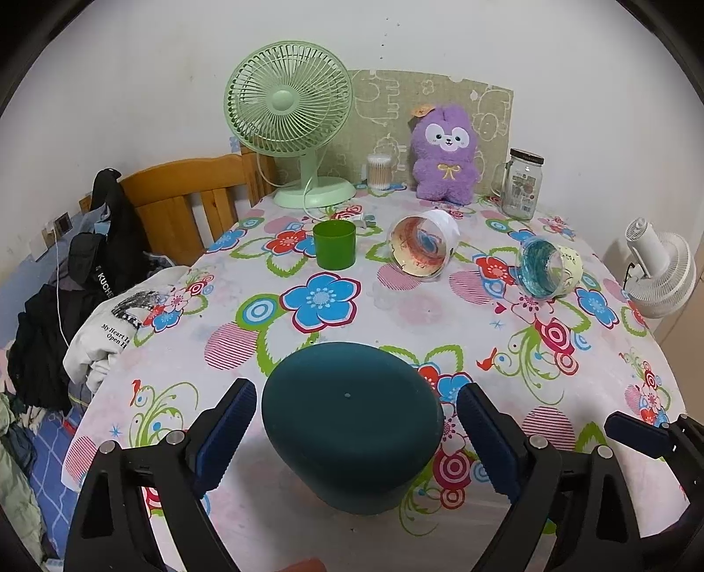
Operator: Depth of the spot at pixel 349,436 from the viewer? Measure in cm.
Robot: 7.2 cm.
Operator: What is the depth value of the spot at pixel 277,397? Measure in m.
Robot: 0.083 m.
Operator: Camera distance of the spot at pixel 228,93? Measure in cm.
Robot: 30.6 cm.
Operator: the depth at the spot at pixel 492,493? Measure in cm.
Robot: 13.1 cm.
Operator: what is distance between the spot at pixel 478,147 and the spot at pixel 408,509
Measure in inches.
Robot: 26.1 in.
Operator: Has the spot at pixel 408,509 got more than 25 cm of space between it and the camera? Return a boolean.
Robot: False
